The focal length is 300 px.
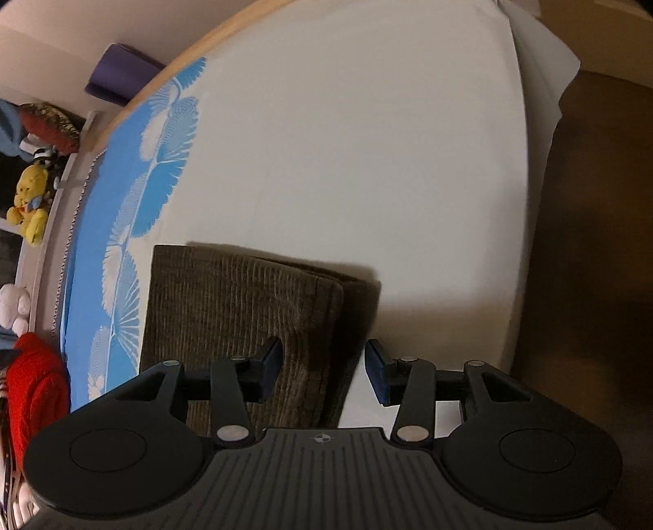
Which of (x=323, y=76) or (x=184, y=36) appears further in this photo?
(x=184, y=36)

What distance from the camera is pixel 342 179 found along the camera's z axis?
212 mm

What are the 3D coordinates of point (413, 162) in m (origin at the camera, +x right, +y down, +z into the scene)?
(0.056, -0.071, 0.182)

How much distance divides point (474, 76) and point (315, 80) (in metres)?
0.149

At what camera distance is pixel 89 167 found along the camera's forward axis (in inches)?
38.92

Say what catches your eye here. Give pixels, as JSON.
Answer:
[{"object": "pants", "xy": [244, 318]}]

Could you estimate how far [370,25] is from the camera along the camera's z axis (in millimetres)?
222

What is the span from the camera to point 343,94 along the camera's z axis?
0.741ft

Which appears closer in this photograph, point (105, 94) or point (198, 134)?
point (198, 134)

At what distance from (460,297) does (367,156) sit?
11.6 centimetres

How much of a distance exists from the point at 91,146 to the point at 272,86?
1244 mm

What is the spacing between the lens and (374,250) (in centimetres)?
18.8

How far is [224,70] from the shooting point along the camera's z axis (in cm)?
36.8

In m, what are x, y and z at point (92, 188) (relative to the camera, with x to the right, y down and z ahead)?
(-0.846, -0.309, 0.839)

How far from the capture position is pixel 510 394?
0.237 feet

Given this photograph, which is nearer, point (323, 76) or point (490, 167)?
point (490, 167)

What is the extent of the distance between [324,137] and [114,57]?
3.839ft

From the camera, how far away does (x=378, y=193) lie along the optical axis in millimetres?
193
